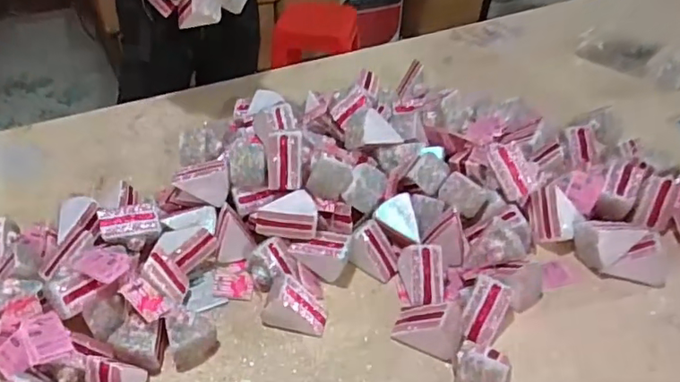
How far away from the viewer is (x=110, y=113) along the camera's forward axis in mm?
1123

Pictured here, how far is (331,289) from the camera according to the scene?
32.28 inches

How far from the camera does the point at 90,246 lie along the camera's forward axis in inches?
29.02

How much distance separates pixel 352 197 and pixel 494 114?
0.395 m

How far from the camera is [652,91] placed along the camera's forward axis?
1.258 m

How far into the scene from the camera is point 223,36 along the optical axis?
127.1 cm

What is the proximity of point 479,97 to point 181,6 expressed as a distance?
1.927ft

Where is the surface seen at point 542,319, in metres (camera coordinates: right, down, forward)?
(0.282, 0.182, 0.798)

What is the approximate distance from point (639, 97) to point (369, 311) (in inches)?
32.65

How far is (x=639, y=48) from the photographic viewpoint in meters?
1.323

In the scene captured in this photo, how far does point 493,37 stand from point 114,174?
985 millimetres

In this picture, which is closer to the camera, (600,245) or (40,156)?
(600,245)

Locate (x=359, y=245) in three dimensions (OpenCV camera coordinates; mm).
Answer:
(28, 83, 838)

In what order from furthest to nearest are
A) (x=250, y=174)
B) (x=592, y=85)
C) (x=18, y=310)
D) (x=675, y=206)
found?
1. (x=592, y=85)
2. (x=675, y=206)
3. (x=250, y=174)
4. (x=18, y=310)

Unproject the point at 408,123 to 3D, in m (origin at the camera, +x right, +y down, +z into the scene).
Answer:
(0.117, -0.116, 0.979)

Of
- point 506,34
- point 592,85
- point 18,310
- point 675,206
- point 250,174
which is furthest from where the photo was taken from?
point 506,34

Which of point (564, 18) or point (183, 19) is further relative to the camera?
point (564, 18)

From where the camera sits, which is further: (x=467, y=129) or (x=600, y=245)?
(x=467, y=129)

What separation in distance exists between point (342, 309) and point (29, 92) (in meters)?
2.069

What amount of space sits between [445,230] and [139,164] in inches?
22.89

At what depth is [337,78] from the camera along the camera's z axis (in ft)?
4.303

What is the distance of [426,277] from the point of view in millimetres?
799

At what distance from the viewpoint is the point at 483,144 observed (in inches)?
39.64
